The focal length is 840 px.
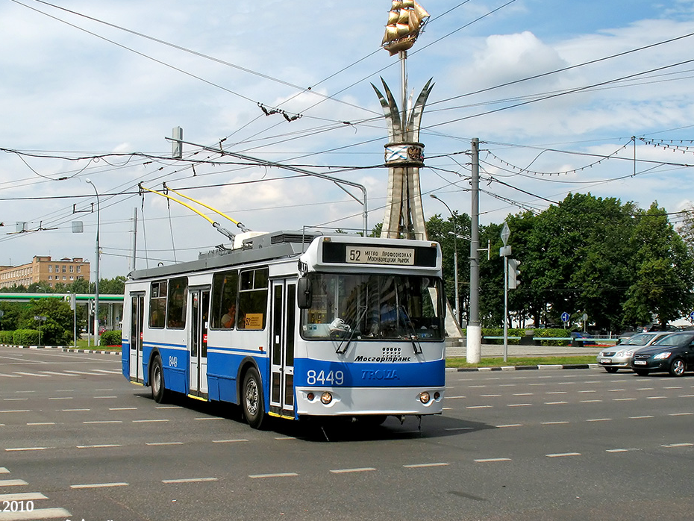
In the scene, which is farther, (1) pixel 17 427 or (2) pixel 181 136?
(2) pixel 181 136

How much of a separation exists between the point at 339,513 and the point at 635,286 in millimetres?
70177

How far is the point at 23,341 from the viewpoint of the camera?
65.8m

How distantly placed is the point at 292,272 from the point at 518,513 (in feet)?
19.1

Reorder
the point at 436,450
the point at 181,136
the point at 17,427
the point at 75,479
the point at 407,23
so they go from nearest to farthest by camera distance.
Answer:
the point at 75,479 → the point at 436,450 → the point at 17,427 → the point at 181,136 → the point at 407,23

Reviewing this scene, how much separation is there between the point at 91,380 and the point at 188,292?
32.9 ft

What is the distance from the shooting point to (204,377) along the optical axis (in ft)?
49.5

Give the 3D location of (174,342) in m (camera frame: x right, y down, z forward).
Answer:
(-3.40, 1.63, 16.58)

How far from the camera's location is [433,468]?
9.59 metres

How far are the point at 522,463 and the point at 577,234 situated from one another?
70.1 metres

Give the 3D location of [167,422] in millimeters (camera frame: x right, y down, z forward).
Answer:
(-2962, 2679, 13845)

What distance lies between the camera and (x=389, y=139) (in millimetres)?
49952

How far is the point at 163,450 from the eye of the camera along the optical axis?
35.1ft

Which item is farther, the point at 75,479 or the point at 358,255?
the point at 358,255

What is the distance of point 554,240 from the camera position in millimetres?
77654

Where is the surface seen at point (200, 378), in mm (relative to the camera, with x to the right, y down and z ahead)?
(-2662, 2147, 15228)

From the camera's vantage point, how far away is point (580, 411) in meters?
16.1

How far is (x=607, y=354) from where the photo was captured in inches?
1159

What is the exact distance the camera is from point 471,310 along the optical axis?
31.8 metres

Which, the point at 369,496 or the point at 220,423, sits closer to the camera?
the point at 369,496

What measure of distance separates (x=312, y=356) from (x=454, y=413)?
4.91 meters

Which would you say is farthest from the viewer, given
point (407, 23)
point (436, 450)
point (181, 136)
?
point (407, 23)

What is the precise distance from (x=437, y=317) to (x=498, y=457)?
2.62 m
